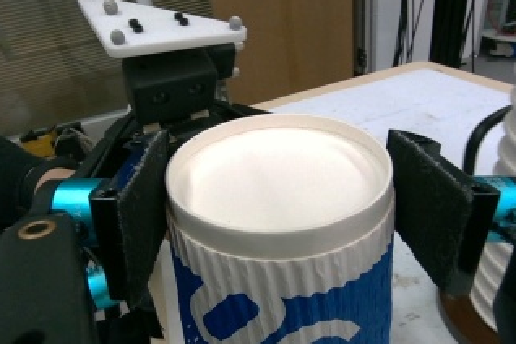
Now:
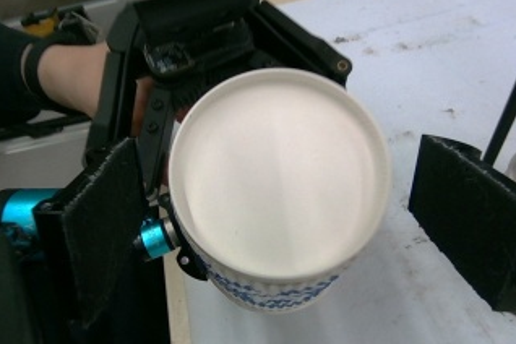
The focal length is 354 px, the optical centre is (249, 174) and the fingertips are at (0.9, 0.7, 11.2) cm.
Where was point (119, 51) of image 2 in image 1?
[108, 139]
